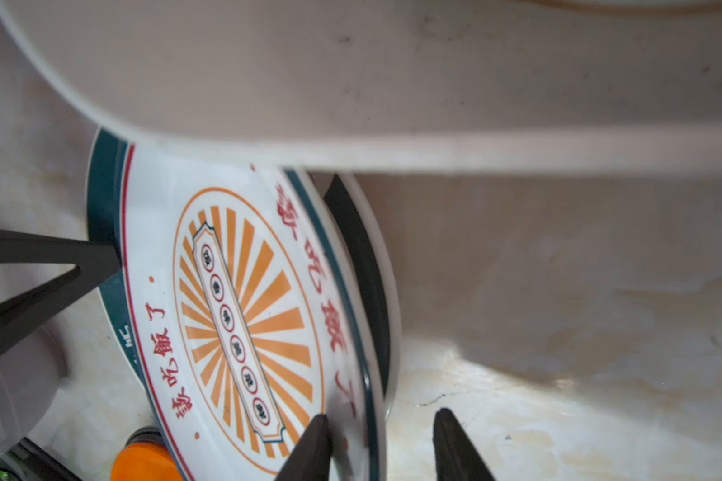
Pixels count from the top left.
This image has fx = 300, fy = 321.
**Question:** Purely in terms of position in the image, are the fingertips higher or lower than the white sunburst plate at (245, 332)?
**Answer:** Lower

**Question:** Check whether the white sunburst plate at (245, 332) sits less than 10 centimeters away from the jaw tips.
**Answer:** Yep

